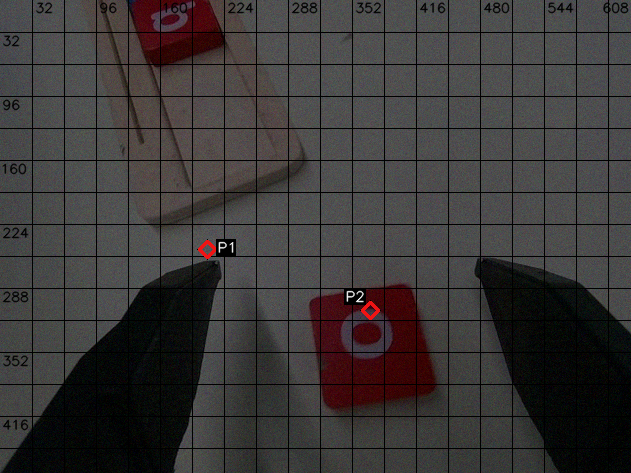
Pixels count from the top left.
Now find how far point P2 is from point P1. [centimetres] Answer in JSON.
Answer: {"result_cm": 6.1}
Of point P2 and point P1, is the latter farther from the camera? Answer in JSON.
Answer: {"result": true}
